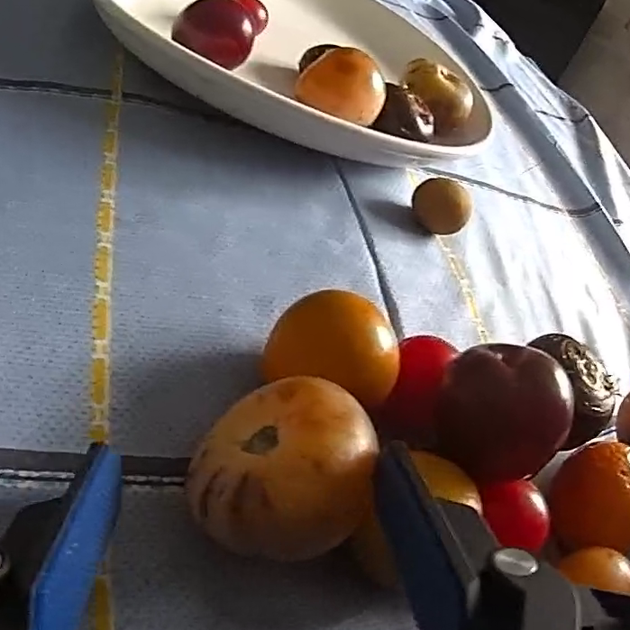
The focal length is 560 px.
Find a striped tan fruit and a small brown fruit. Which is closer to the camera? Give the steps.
Striped tan fruit: pixel (287, 478), depth ≈ 11.3 cm
Small brown fruit: pixel (442, 205), depth ≈ 23.9 cm
Compare the depths: 11.3 < 23.9
Closer to the camera: striped tan fruit
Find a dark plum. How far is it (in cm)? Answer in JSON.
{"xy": [507, 410], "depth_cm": 12.8}
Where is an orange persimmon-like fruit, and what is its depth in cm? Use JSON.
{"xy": [332, 347], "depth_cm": 14.6}
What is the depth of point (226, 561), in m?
0.130
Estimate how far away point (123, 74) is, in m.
0.240
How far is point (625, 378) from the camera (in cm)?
25.6
